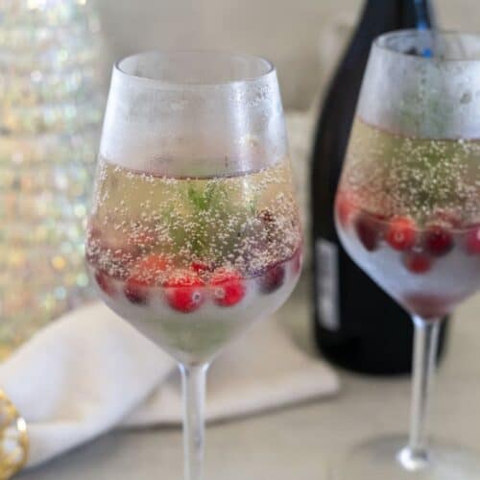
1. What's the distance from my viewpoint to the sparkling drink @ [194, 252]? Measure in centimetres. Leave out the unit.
52.7
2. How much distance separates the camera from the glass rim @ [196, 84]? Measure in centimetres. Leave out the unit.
56.4
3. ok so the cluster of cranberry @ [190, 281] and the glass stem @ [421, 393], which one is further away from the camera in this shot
glass stem
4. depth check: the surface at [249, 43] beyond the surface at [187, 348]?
yes
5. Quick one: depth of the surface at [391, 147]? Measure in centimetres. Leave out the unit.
60.5
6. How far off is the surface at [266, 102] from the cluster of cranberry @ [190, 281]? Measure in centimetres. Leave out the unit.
7.9
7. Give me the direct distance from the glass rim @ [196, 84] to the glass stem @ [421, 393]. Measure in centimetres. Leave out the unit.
20.8
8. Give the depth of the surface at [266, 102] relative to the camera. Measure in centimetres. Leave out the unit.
53.7
